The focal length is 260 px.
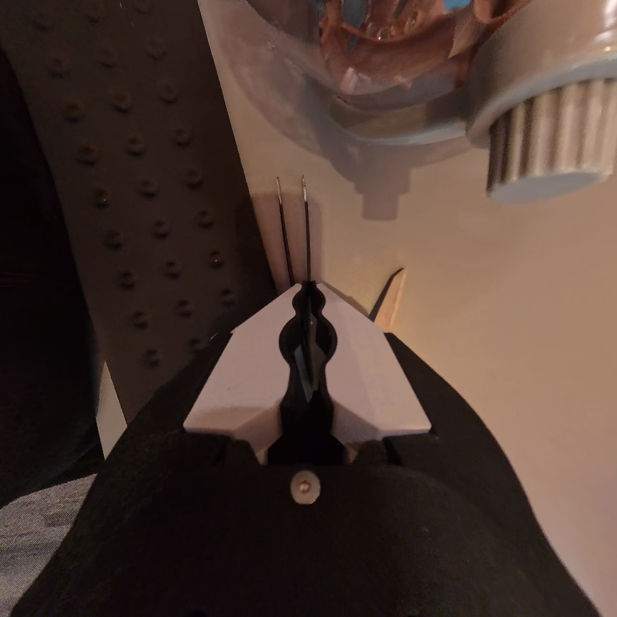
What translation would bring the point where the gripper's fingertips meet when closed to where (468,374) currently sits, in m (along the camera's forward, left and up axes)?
(0.006, -0.097, -0.055)

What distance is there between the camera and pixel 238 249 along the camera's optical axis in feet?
0.464

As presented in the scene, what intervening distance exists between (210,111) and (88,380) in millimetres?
169

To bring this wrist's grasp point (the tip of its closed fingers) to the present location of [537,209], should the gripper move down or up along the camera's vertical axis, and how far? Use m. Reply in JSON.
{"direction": "up", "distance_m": 0.042}

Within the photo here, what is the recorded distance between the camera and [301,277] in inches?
6.20

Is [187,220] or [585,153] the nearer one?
[585,153]

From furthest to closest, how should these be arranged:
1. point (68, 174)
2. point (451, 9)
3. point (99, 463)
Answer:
point (99, 463) > point (68, 174) > point (451, 9)

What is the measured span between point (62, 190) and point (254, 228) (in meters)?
0.097

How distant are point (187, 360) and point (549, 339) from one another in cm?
21.1

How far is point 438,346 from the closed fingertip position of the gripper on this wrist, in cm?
8.8

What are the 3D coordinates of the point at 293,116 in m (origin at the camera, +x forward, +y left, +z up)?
(0.150, 0.008, 0.111)

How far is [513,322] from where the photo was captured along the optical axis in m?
0.155

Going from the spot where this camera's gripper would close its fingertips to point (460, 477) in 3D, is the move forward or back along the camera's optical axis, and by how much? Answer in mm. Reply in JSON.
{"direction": "back", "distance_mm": 98}

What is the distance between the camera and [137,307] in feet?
0.455

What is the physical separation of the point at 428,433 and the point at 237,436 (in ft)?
0.153

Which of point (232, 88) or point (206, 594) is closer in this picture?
point (206, 594)

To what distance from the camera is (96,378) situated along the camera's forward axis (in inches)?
6.43

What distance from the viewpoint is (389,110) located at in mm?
97

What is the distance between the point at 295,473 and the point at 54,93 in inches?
7.96

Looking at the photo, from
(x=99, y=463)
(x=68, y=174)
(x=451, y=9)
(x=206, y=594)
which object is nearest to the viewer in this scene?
(x=206, y=594)

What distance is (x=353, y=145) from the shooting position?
150 millimetres

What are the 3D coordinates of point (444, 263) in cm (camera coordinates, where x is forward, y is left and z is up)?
(15.4, -8.1, 2.7)

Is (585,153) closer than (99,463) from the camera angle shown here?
Yes

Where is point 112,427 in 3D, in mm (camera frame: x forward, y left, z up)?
(169, 128, -78)

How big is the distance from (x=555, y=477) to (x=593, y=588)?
8.1 centimetres

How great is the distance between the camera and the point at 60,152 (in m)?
0.131

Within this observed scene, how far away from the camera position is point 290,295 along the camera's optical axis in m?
0.118
